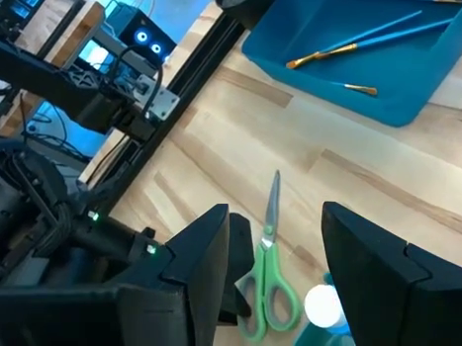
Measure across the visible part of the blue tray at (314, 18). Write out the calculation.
Real size ≈ 24.8 cm
Edge pixels: (248, 58), (458, 58)
Apparent size = 458 - 248 = 210 px
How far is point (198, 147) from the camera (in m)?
0.527
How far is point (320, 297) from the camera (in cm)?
22.0
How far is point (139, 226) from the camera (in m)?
0.528
